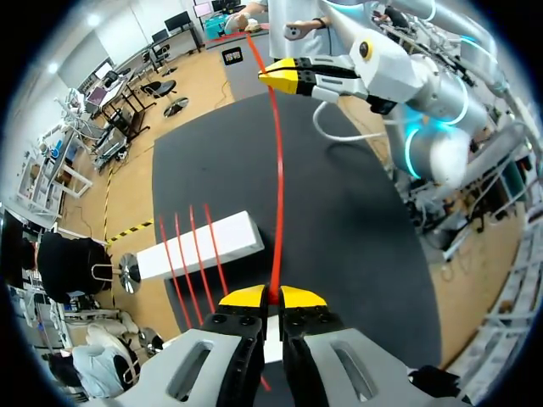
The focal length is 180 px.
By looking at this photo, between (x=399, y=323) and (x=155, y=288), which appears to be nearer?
(x=399, y=323)

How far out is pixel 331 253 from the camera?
0.39 meters

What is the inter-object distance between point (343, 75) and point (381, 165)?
1.196ft

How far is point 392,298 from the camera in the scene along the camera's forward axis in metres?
0.34

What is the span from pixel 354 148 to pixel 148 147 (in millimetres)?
2134

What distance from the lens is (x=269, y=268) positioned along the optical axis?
0.39 metres

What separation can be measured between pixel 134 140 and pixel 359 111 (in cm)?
279.4

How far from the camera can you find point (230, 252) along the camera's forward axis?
1.001ft

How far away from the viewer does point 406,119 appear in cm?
20.0

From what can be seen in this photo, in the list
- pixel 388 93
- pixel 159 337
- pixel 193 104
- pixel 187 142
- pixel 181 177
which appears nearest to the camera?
pixel 388 93

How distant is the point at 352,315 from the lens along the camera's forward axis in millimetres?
337

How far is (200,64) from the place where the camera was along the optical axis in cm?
224.4

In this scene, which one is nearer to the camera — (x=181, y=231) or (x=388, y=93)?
(x=388, y=93)

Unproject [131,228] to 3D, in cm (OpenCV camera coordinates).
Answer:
(-140.1, 18.4, 132.7)

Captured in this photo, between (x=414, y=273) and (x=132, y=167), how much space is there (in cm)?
244.8

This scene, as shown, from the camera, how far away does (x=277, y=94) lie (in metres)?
0.58

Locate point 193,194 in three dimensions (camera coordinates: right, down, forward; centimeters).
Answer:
(-23.1, -4.2, 46.7)

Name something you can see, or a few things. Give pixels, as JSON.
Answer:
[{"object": "red tape", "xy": [281, 187]}]
